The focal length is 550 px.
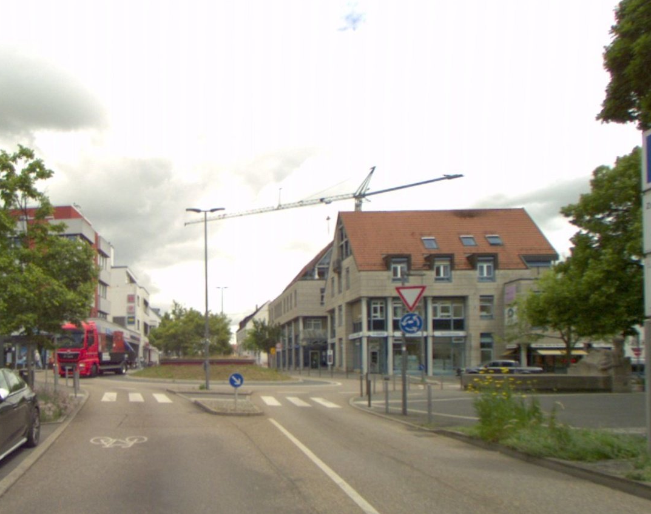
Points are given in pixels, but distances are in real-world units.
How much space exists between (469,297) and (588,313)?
23018 mm

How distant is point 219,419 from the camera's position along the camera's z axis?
45.5ft

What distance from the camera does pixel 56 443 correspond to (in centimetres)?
921

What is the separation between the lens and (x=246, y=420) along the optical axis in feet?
46.9

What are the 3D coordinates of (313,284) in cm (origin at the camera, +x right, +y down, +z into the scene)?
(-203, 333, 7042)

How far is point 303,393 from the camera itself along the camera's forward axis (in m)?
26.2

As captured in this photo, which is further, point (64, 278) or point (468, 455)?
point (64, 278)

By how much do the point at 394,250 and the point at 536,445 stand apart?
47.7 metres

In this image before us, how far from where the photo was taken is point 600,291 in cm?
3176

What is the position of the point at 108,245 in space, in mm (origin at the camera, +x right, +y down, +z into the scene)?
(-26180, -2092, 64604)

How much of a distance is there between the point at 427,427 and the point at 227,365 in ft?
78.3

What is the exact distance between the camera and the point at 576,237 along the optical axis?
34.9 meters

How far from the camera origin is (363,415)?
17.2 m

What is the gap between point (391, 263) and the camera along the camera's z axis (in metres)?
54.5

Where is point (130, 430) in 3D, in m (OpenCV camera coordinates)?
(-4.24, 3.75, 11.27)

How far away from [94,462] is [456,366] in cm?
4986

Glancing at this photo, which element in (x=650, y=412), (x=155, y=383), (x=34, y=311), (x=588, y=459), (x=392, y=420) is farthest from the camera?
(x=155, y=383)

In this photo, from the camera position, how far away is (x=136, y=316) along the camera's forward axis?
237 feet

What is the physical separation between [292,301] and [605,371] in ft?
168

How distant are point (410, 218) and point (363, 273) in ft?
34.7

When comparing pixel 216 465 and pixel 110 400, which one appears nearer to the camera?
pixel 216 465

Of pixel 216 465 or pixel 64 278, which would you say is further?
pixel 64 278

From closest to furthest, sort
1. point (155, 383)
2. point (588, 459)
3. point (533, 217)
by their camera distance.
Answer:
point (588, 459), point (155, 383), point (533, 217)
